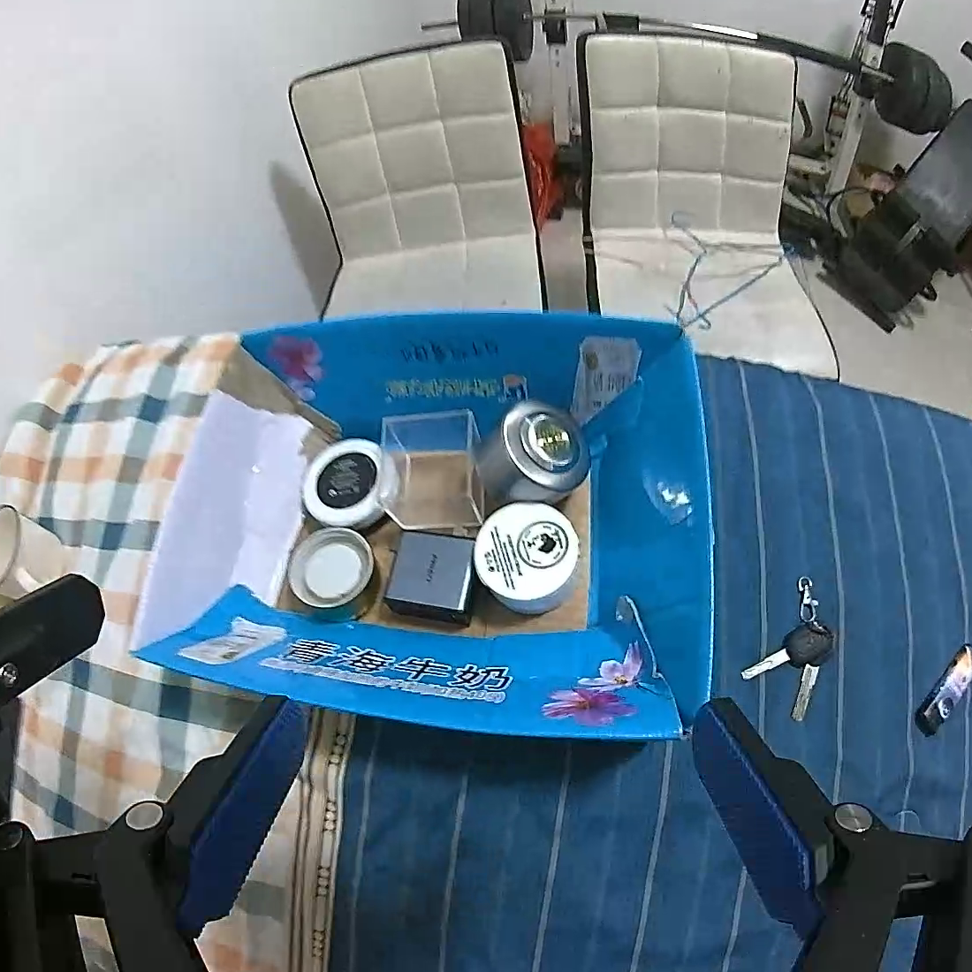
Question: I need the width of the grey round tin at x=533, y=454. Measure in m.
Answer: 0.073

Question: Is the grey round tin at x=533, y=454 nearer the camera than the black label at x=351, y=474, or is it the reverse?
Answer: grey round tin

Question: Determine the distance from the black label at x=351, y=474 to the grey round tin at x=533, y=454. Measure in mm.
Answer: 143

